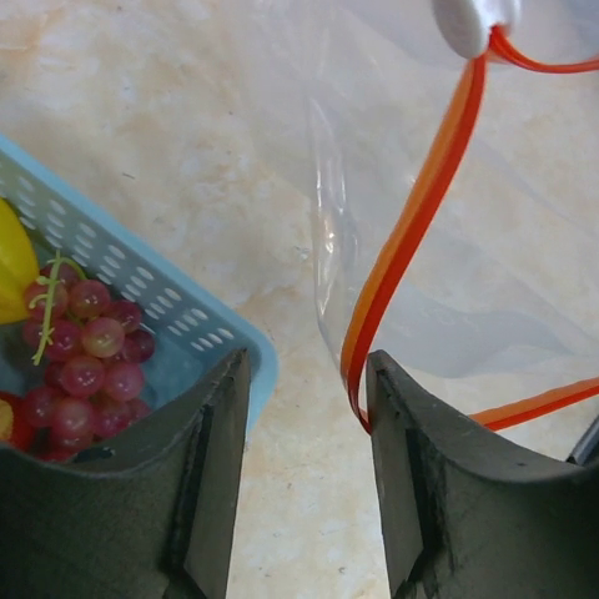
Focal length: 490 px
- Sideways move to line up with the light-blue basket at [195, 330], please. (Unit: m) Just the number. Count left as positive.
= 0.057
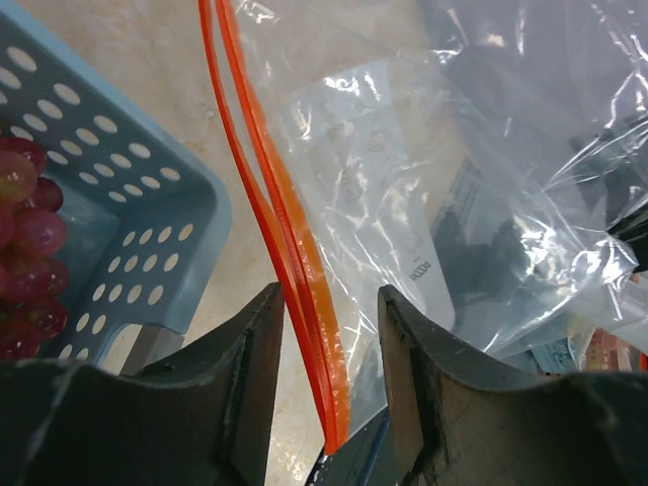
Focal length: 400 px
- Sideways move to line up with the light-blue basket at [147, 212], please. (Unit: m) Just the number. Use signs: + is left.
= 0.091
